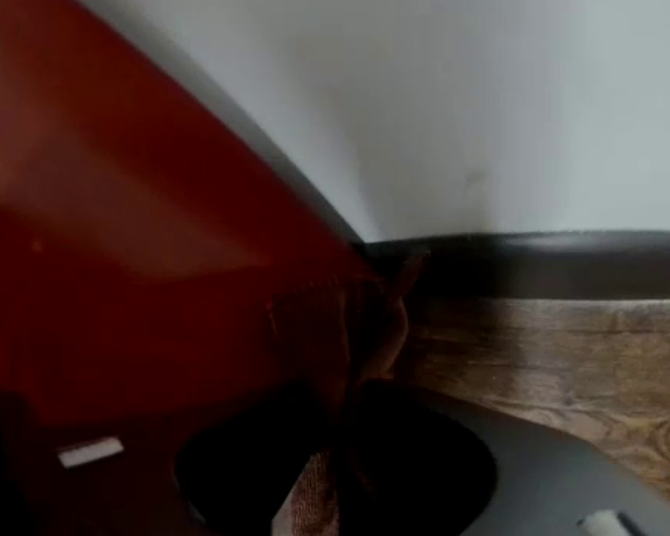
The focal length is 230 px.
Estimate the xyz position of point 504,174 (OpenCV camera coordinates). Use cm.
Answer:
(8.3, -4.7, 9.5)

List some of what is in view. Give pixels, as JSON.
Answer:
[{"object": "brownish cloth", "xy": [310, 501]}]

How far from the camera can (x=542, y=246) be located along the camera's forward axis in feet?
0.381

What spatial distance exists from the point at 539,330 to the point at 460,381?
0.082 m

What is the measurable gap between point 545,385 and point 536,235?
0.402 ft

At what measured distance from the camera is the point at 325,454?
9.0cm

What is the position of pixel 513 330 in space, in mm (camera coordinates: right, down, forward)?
(153, 53, 164)

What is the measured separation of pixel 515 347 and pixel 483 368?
33mm

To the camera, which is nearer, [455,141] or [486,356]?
[455,141]

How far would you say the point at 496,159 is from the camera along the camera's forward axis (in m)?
0.090

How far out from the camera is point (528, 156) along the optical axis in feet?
0.264

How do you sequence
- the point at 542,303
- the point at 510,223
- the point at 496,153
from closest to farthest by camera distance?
the point at 496,153
the point at 510,223
the point at 542,303

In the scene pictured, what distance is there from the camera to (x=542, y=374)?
0.136 meters

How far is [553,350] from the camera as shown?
0.138 meters

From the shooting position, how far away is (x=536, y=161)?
8.1 centimetres

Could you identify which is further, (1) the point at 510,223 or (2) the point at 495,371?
(2) the point at 495,371

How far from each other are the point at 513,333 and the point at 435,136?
0.173m

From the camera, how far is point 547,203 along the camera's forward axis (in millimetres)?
95
